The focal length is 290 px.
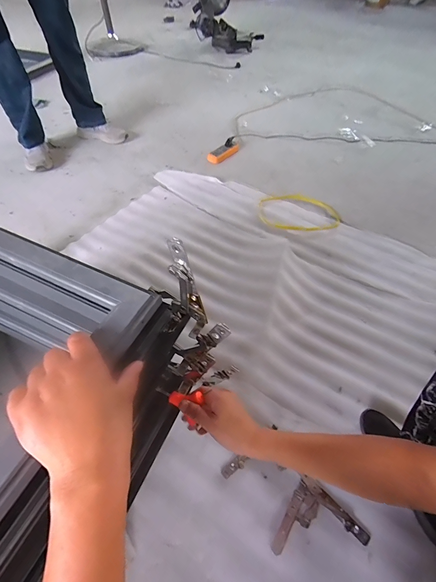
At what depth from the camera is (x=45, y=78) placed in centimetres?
194.6

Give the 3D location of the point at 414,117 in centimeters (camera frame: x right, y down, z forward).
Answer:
(107.5, -94.7, 157.8)

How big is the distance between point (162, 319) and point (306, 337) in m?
0.538

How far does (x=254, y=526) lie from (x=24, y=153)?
5.380 ft

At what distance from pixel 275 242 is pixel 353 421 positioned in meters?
0.592

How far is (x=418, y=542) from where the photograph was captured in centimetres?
52.8

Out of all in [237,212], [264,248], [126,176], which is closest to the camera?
[264,248]

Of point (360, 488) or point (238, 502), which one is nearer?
point (360, 488)

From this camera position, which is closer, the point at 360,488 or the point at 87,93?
the point at 360,488

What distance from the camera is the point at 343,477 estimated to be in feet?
1.234

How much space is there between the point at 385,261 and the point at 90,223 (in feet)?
3.523

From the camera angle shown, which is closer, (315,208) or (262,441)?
(262,441)

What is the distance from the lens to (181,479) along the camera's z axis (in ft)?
1.874

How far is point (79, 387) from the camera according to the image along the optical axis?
0.807ft

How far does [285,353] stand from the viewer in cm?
75.2

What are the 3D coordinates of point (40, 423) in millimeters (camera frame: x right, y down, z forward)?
(-140, 105, 228)

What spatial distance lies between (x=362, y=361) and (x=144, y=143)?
4.896 ft

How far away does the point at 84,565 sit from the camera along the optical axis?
180mm

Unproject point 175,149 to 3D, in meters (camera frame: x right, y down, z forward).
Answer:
(-0.218, -0.724, 1.475)

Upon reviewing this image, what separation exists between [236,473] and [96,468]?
0.471 m

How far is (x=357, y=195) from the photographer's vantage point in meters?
1.211

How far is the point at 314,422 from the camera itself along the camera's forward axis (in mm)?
671

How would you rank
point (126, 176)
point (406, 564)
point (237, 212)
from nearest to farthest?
point (406, 564), point (237, 212), point (126, 176)
